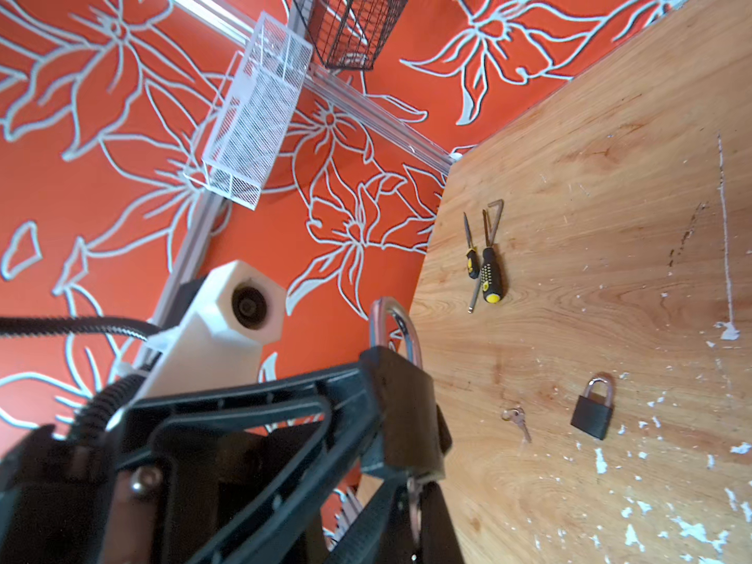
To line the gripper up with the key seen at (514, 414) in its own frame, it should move 11.7cm right and 21.0cm down.
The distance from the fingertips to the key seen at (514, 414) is 34.7cm.
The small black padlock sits 28.2cm from the gripper's fingertips.
